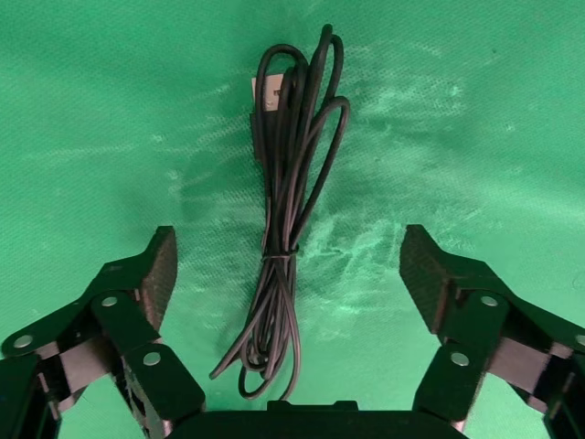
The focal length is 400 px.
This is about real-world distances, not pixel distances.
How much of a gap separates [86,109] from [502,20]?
0.161m

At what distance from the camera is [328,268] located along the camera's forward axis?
0.183 metres

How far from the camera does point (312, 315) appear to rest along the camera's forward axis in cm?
19.0

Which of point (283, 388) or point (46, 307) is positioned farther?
point (283, 388)

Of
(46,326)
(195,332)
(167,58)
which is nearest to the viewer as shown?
(46,326)

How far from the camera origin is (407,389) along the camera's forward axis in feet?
0.712

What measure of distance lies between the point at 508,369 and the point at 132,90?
150 millimetres

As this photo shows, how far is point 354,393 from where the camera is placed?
0.693 feet

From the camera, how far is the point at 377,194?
174 millimetres

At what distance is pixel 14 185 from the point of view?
0.480 feet

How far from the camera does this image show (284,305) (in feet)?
0.569

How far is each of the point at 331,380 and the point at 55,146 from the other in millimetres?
167

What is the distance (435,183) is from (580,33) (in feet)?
0.259

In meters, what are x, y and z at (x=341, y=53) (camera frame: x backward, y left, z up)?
(-0.149, -0.018, 0.061)

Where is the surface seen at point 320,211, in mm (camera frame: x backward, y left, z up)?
(-173, -12, 3)

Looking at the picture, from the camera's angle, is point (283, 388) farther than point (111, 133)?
Yes

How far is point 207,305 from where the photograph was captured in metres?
0.178

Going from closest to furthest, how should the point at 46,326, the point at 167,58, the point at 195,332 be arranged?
the point at 46,326
the point at 167,58
the point at 195,332

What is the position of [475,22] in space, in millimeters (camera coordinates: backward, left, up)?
(-157, -69, 75)

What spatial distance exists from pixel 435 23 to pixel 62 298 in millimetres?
188

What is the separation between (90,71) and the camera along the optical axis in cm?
13.8

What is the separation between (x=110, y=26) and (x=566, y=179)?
0.659ft

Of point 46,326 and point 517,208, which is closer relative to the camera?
point 46,326
